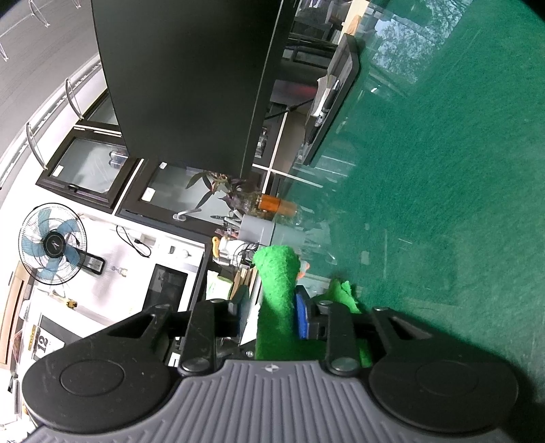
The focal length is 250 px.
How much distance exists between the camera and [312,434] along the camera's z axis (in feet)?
0.112

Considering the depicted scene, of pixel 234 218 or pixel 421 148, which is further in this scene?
pixel 234 218

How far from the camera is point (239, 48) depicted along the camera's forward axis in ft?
0.975

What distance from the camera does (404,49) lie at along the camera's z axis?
15.4 cm

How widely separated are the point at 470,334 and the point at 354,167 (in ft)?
0.628

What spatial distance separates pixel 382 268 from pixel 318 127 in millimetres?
307

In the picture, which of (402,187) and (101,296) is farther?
(101,296)

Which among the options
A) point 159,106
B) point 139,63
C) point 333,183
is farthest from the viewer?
point 159,106

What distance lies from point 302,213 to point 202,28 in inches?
12.98

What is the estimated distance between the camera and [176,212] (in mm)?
1307

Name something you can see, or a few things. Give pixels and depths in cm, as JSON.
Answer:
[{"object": "cloth", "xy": [278, 293], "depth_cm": 13.2}]

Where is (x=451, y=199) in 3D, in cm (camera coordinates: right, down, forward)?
(8.2, -1.5, 9.3)

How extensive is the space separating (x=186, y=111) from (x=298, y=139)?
1.701 meters

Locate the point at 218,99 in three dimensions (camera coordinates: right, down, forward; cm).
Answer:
(-8.9, -22.9, 39.1)

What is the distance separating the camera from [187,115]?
43.0cm

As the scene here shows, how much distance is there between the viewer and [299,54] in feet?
7.124

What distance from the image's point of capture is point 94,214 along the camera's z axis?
1.238 m

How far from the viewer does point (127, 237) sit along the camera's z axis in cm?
131.6
